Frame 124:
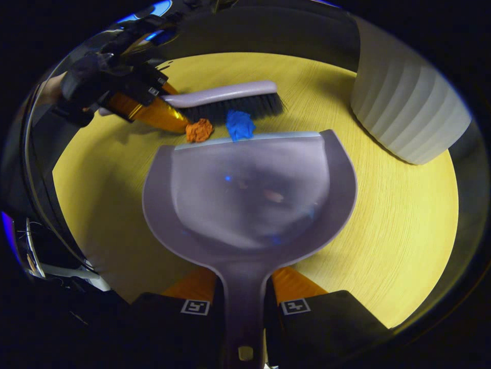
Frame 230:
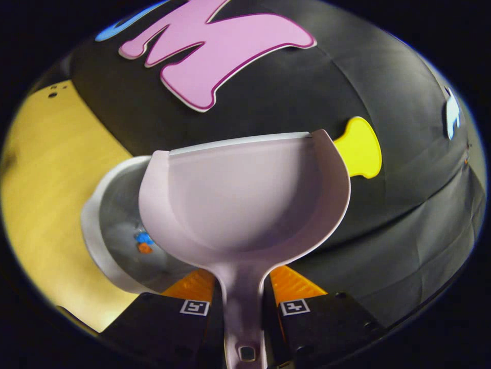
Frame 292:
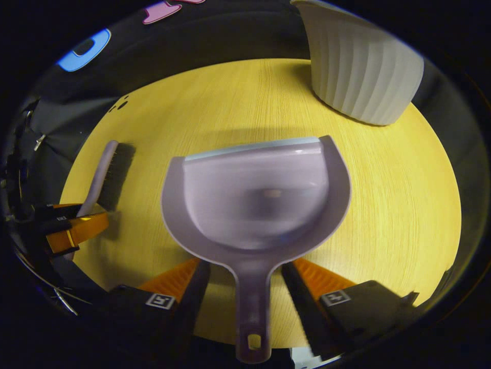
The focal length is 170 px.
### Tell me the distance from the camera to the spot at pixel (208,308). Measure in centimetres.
It's 15.0 cm away.

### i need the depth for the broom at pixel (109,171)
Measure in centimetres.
I'd estimate 27.4 cm.

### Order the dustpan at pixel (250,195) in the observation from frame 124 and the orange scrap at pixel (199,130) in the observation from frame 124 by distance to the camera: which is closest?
Pretty sure it's the dustpan.

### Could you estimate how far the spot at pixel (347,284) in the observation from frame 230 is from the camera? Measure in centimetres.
I'd say 38.1 cm.

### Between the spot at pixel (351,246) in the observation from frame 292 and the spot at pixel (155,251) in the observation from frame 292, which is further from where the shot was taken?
That's the spot at pixel (155,251) in the observation from frame 292.

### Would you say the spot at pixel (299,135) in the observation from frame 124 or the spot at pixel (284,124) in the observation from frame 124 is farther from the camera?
The spot at pixel (284,124) in the observation from frame 124, I'd say.

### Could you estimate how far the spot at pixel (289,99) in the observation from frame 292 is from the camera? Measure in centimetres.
26.6 cm or so.

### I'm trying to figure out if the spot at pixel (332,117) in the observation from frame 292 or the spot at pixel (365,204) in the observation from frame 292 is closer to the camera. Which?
It looks like the spot at pixel (365,204) in the observation from frame 292 is nearer.

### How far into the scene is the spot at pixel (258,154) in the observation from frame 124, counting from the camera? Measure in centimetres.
About 16.9 cm.

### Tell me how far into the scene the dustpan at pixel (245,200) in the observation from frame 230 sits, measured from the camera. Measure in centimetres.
Somewhere near 16.0 cm.

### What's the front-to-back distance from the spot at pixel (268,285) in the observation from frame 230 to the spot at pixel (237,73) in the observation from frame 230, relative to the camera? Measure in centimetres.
by 15.4 cm

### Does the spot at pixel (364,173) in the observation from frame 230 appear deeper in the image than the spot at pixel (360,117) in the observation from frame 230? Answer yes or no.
Yes.

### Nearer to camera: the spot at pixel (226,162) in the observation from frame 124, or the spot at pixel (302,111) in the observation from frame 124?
The spot at pixel (226,162) in the observation from frame 124 is the nearer one.

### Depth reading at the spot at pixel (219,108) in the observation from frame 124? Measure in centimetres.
It's roughly 18.5 cm from the lens.

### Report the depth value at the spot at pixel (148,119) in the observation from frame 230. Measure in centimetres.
About 32.8 cm from the camera.

